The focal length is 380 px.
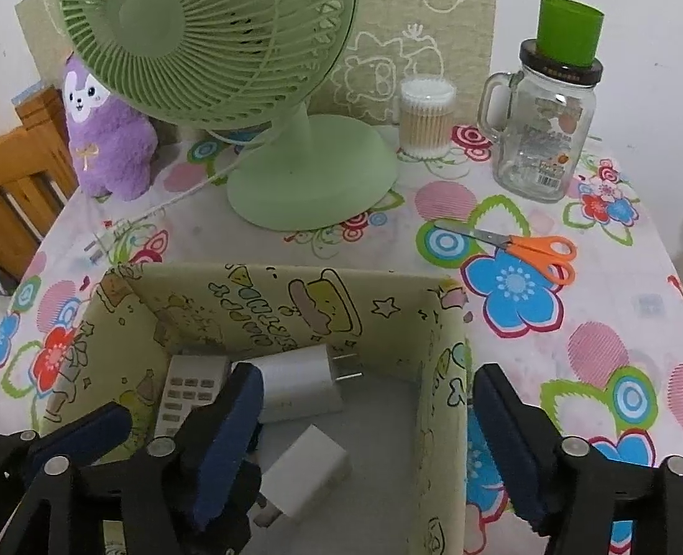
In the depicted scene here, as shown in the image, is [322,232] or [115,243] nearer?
[322,232]

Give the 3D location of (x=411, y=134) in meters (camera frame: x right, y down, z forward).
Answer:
(0.069, -0.144, 0.361)

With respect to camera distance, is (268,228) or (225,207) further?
(225,207)

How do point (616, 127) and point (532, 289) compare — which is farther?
point (616, 127)

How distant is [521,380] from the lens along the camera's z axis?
228mm

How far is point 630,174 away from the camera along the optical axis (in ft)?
1.428

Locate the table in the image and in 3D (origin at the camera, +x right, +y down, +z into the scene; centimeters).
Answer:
(619, 343), at (20.8, 5.1, 23.0)

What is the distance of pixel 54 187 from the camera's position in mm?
539

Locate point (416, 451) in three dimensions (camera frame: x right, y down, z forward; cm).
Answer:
(4.1, 9.8, 19.7)

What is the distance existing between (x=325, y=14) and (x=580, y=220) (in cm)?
28.6

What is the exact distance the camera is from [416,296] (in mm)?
176

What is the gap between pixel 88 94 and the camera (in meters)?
0.317

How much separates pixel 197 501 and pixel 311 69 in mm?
213

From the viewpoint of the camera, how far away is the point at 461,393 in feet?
0.448

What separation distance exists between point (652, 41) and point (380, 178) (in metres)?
0.389

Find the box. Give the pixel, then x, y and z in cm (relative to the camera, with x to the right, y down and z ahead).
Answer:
(435, 406), at (3.8, 5.3, 14.7)

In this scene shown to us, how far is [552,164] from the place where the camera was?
0.924 feet

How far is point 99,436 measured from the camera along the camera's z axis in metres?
0.116

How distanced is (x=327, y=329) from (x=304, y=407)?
0.047 metres
